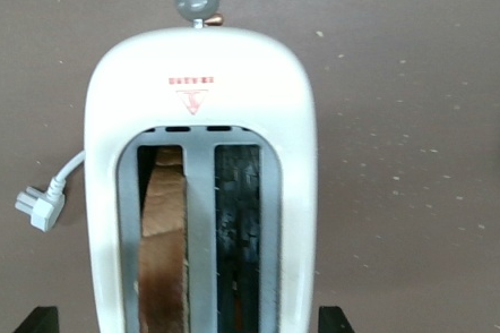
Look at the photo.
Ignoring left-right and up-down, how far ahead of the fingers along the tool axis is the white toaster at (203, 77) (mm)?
about 69 millimetres

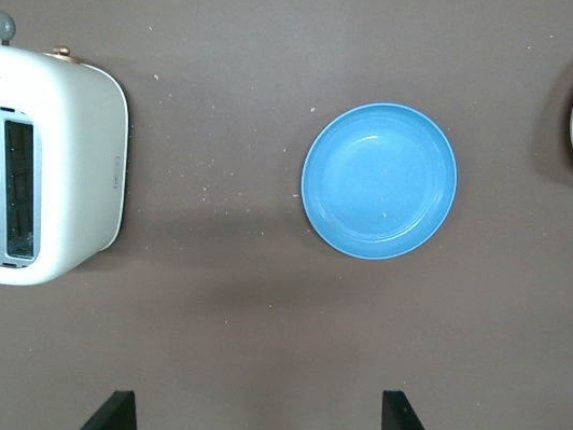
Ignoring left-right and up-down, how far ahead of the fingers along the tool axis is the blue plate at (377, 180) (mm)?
about 393 millimetres

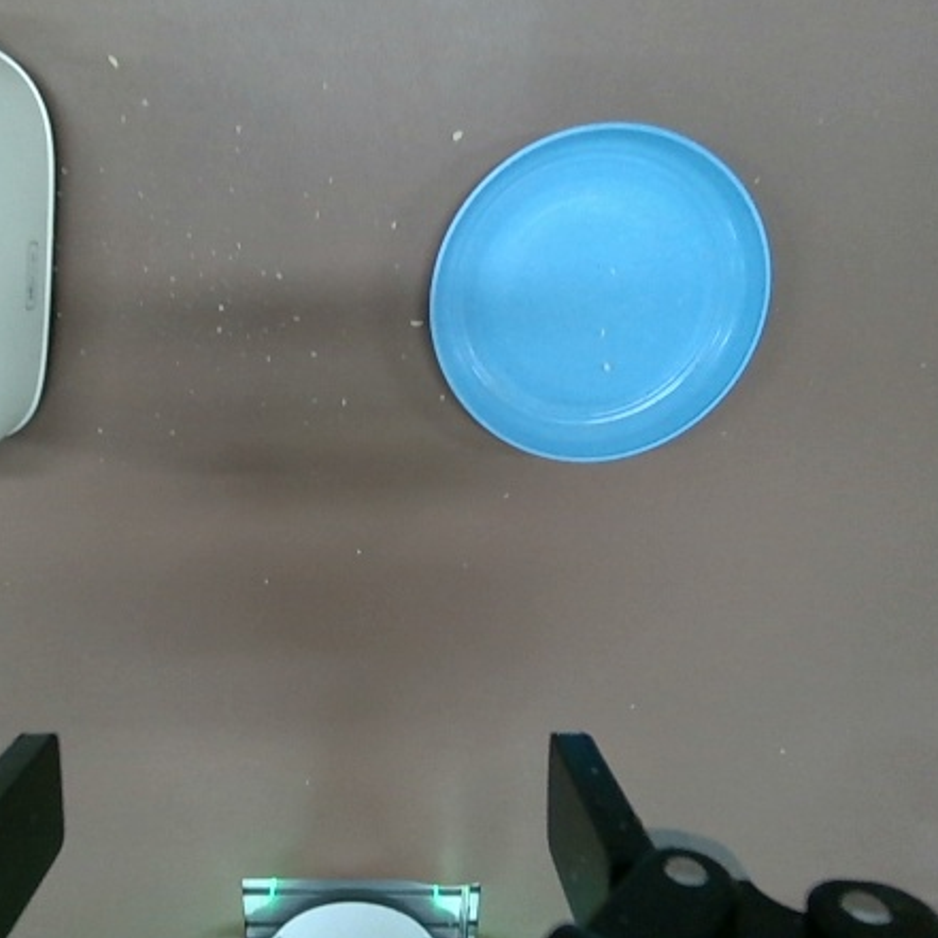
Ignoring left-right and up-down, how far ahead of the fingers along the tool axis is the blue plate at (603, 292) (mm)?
about 344 millimetres

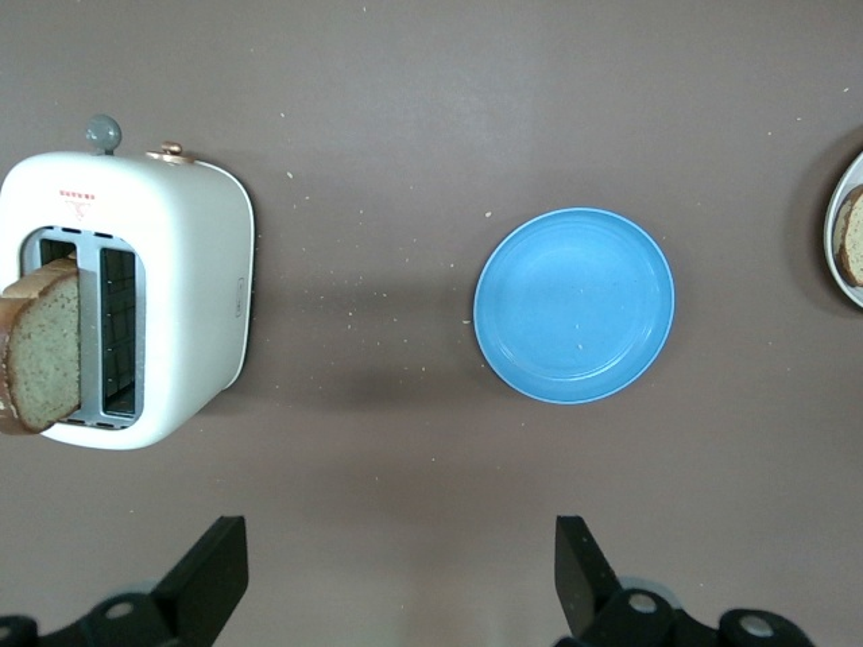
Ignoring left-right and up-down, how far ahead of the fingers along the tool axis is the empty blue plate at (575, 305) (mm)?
about 374 millimetres

